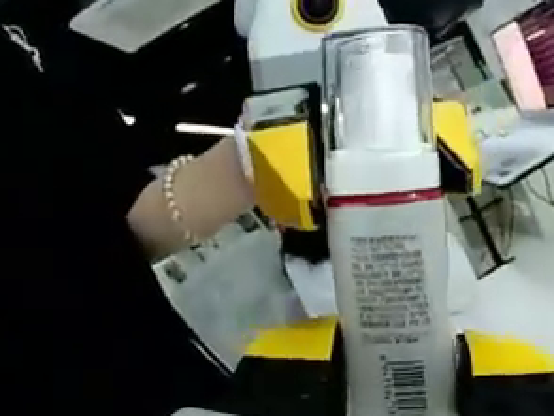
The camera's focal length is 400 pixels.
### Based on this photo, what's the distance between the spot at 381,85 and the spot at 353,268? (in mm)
43 mm.

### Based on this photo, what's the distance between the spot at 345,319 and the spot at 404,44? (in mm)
69 mm.

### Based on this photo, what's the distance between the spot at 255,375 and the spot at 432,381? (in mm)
44 mm.

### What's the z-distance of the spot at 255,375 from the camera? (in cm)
8.8 cm.

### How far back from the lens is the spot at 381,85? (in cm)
8.5 cm.

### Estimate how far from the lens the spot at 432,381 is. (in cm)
9.0 cm.

